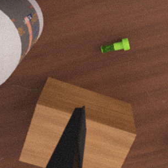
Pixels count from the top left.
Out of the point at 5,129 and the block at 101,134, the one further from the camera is the point at 5,129.
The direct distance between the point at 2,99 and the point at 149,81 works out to 12.9 centimetres.
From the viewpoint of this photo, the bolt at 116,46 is 23.7 centimetres away.
